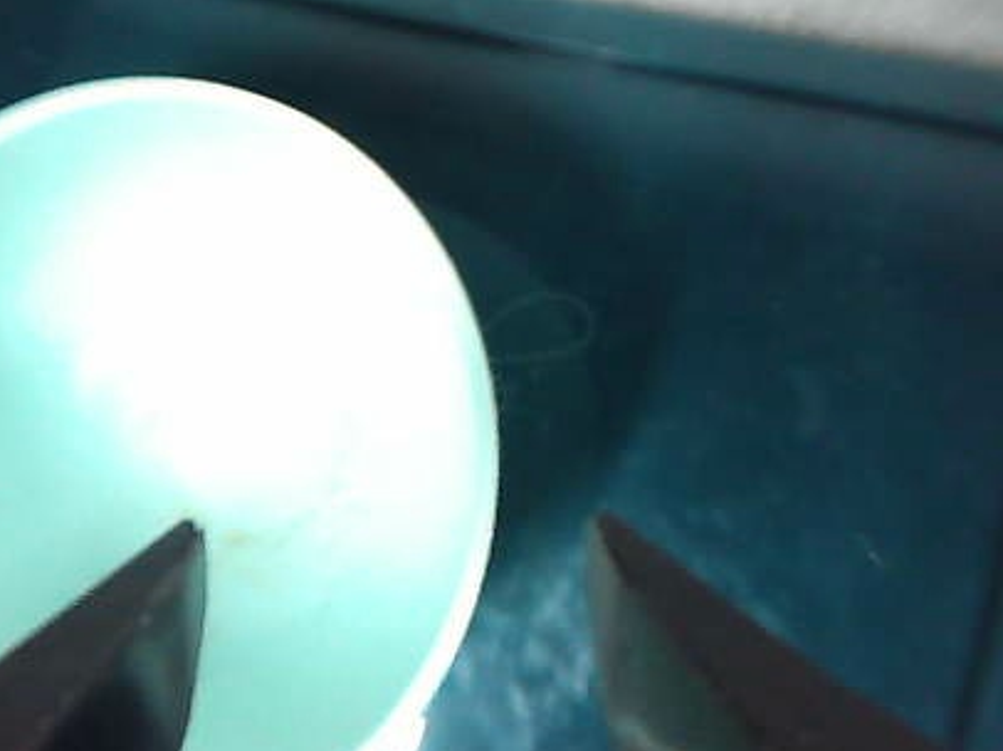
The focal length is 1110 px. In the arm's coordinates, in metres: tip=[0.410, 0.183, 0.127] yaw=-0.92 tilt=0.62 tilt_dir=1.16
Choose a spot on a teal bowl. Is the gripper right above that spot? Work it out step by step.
Teal bowl: at (142, 305)
Where the gripper would land: (477, 538)
Error right in the picture ~ -0.080 m
Error up in the picture ~ 0.042 m
Picture right, in the arm's axes = (cos(yaw), sin(yaw)) = (cos(-0.92), sin(-0.92)) = (0.606, -0.796)
Picture up, in the arm's axes = (-sin(yaw), cos(yaw)) = (0.796, 0.606)
Move = error right * picture right + error up * picture up = -0.080 * (0.606, -0.796) + 0.042 * (0.796, 0.606) = (-0.015, 0.089) m
Target = tip + move = (0.410, 0.183) + (-0.015, 0.089) = (0.395, 0.272) m
Length of the move = sqrt((-0.015)**2 + 0.089**2) = 0.090 m
Lined up (within 0.02 m)? 0.090 >= 0.02, so no
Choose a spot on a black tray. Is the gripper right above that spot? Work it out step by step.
Black tray: at (811, 297)
Where the gripper would land: (477, 538)
Error right in the picture ~ 0.047 m
Error up in the picture ~ 0.041 m
Picture right, in the arm's axes = (cos(yaw), sin(yaw)) = (cos(-0.92), sin(-0.92)) = (0.606, -0.796)
Picture up, in the arm's axes = (-sin(yaw), cos(yaw)) = (0.796, 0.606)
Move = error right * picture right + error up * picture up = 0.047 * (0.606, -0.796) + 0.041 * (0.796, 0.606) = (0.061, -0.013) m
Target = tip + move = (0.410, 0.183) + (0.061, -0.013) = (0.471, 0.170) m
Length of the move = sqrt(0.061**2 + (-0.013)**2) = 0.062 m
Lined up (within 0.02 m)? 0.062 >= 0.02, so no
